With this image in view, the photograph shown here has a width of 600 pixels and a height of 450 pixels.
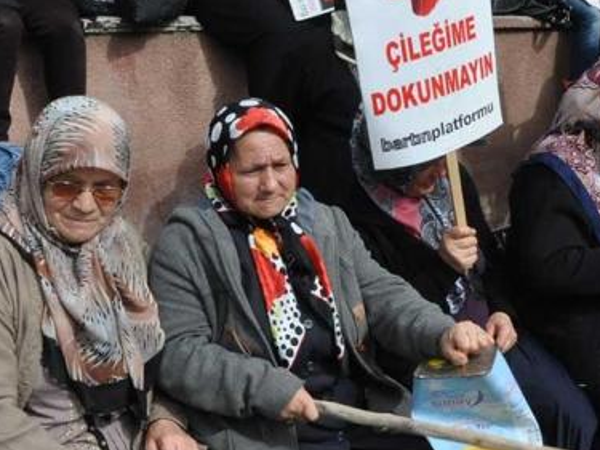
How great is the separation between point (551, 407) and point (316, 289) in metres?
0.93

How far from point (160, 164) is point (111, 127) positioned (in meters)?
1.61

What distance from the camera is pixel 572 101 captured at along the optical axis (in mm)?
4114

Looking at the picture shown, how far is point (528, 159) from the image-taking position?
13.3 feet

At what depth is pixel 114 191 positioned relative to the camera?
116 inches

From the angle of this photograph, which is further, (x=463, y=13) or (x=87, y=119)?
(x=463, y=13)

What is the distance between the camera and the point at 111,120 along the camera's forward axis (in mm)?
2910

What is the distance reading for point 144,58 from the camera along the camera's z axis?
4.42 metres

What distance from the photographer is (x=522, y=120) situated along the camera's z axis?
19.0 feet

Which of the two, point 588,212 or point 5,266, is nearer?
point 5,266

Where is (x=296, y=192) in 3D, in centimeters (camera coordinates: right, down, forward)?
(-1, -9, 343)

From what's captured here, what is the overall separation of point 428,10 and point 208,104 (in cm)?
146

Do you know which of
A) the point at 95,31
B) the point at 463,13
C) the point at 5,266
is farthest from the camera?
the point at 95,31

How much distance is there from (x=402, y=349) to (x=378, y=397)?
15 centimetres

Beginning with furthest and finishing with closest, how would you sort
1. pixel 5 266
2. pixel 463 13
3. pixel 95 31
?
pixel 95 31
pixel 463 13
pixel 5 266

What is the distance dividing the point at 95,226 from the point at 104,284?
0.14 meters

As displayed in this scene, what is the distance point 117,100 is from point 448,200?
1234 mm

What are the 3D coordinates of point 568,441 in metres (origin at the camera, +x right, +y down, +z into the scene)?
(0.83, 0.67, 3.74)

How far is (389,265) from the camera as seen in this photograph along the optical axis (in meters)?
3.85

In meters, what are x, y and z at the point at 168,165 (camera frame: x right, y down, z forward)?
(-0.47, -0.22, 4.53)

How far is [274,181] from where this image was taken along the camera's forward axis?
10.4ft

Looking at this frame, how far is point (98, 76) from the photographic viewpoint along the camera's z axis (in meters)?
4.31
